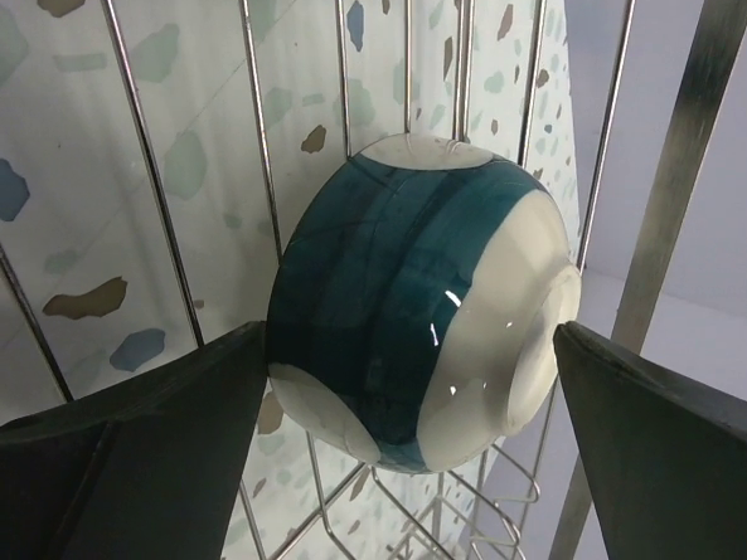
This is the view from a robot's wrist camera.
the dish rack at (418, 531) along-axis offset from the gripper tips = 9 millimeters
